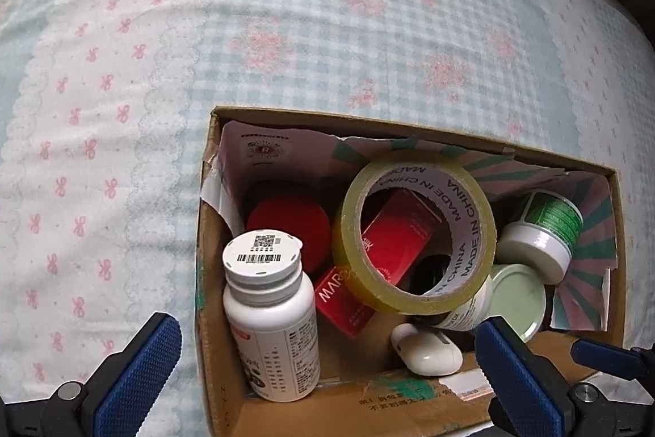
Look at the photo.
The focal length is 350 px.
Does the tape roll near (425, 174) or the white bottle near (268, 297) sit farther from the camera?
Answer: The tape roll.
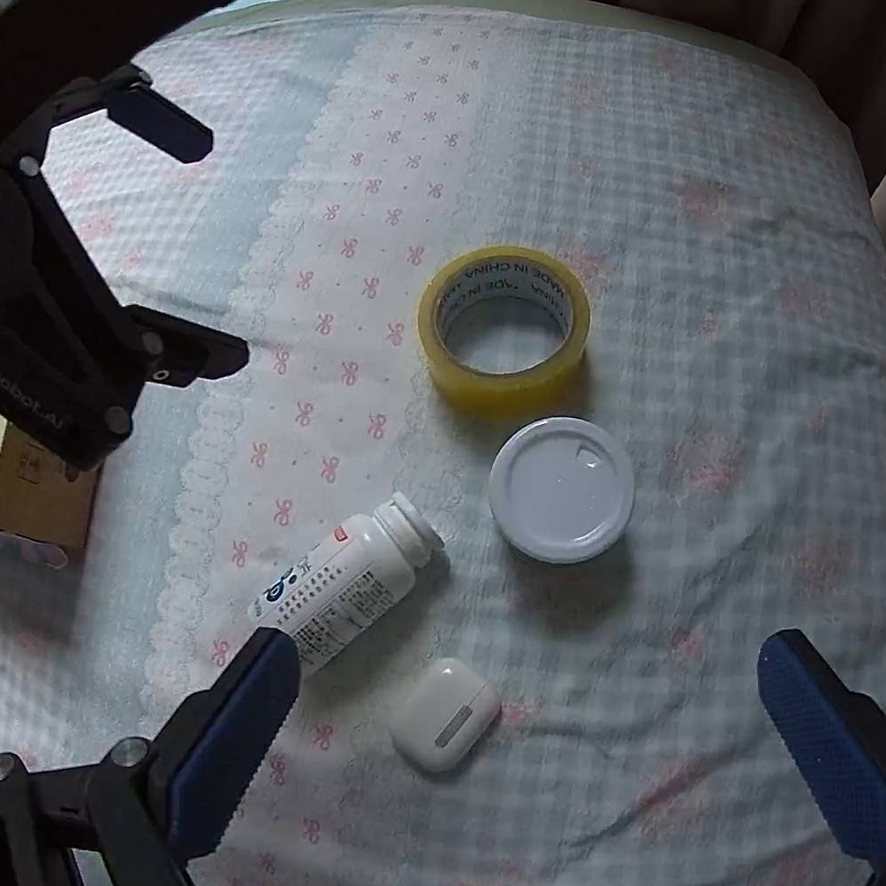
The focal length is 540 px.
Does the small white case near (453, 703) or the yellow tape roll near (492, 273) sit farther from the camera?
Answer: The yellow tape roll.
